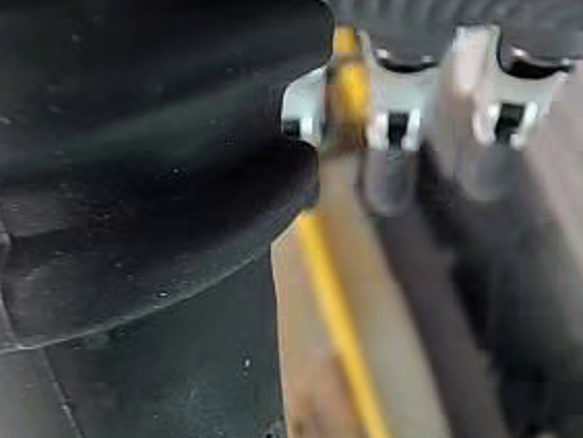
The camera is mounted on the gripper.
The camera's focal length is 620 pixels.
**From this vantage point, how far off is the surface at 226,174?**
around 6.6 centimetres

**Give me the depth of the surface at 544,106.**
around 14.0 centimetres

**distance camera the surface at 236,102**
around 6.2 centimetres

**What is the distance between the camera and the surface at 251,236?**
around 6.7 centimetres

